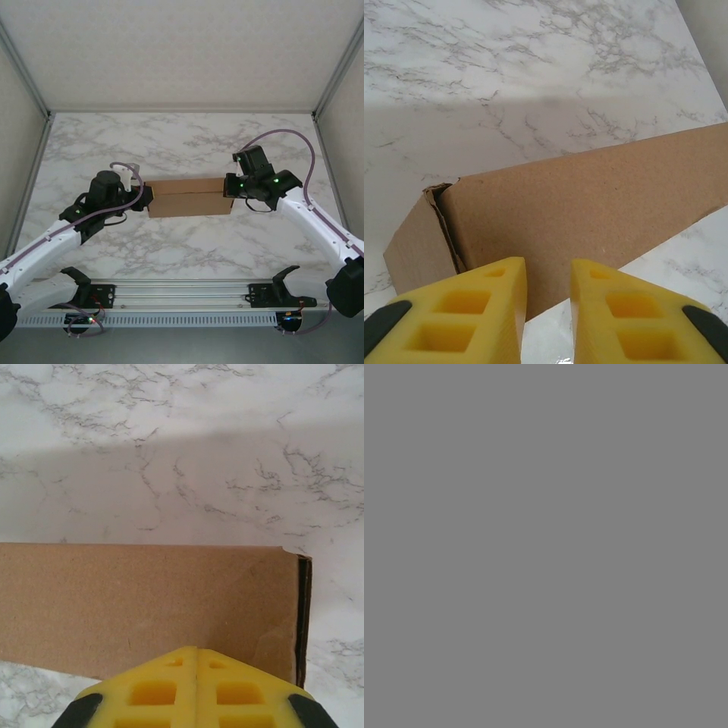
Between pixel (x=280, y=521) and the box at pixel (x=119, y=599), which is nearer the lens? Reply in plain English. -> It looks like the box at pixel (x=119, y=599) is nearer.
Please identify which of pixel (x=206, y=449) and pixel (x=261, y=562) is nearest the camera. Reply in plain English. -> Pixel (x=261, y=562) is closer to the camera.
Is pixel (x=17, y=448) less than 60 cm from the camera? Yes or no? -> Yes
Give me the range from the camera to pixel (x=182, y=688). Reply in plain English. -> It's about 7 cm away.
What's the depth of pixel (x=283, y=467) in this frame? Reply in plain English. -> 25 cm, roughly.
What's the camera depth reading for pixel (x=201, y=448)? Reply in plain English. -> Somewhere near 28 cm.
Measure how far the box at pixel (x=119, y=599) and pixel (x=280, y=521) are from each other. Reply in plain English. -> ~18 cm
